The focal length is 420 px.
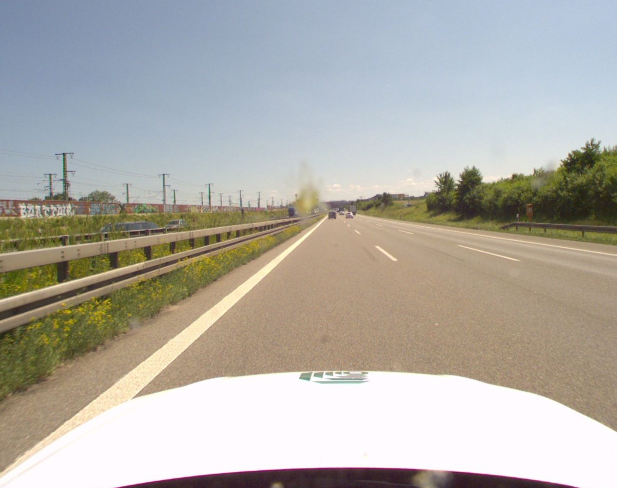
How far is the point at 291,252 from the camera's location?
54.3 ft

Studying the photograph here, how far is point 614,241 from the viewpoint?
18.4m

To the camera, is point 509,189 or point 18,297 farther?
point 509,189

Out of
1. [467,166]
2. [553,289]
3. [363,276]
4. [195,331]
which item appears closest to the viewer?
[195,331]

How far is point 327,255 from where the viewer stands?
15.0 meters

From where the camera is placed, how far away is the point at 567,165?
1552 inches

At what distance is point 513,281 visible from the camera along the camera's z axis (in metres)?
8.90

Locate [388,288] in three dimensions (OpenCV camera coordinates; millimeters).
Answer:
(1591, 856, 8444)

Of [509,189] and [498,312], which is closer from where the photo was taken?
[498,312]

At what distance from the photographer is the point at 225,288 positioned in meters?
8.93

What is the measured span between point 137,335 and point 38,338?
4.30 ft

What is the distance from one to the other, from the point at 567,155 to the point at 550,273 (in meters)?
36.4

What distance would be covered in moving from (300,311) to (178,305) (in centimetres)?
214

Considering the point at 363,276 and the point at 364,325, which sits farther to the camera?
the point at 363,276

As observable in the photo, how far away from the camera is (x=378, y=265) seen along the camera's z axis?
12.0 m

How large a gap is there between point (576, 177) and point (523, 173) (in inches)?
836

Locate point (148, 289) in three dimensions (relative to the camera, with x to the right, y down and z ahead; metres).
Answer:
(-2.53, 0.70, 6.92)

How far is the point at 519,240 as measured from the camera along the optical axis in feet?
68.1

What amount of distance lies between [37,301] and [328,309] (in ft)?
12.5

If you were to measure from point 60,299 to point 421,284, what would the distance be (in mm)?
6304

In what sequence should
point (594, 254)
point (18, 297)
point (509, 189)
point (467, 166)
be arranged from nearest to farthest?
point (18, 297) → point (594, 254) → point (509, 189) → point (467, 166)

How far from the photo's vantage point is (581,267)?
10.9 meters

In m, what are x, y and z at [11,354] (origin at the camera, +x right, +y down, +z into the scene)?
(-2.65, 0.96, 4.00)
